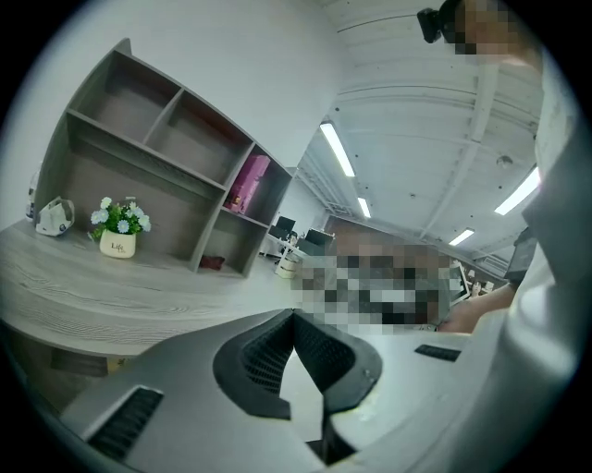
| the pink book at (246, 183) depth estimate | 49.2 cm |
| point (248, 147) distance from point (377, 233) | 495.2 cm |
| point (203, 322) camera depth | 27.6 cm |
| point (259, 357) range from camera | 6.1 cm |
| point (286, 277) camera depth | 316.0 cm |
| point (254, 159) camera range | 50.0 cm |
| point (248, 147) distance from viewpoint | 46.2 cm |
